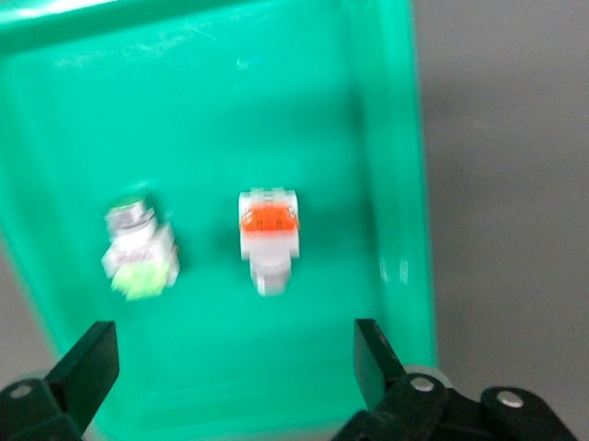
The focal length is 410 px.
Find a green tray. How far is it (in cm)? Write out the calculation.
Position in the image: (240, 75)
Endpoints: (6, 251), (423, 155)
Size in pixels = √((423 - 6)² + (251 - 155)²) = 428 px
Real size ≈ 26.9 cm
Depth = focal length × real size / size in pixels = 410 × 26.9 / 428 = 25.8 cm
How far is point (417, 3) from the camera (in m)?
0.238
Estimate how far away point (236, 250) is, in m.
0.294
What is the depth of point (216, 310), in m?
0.313
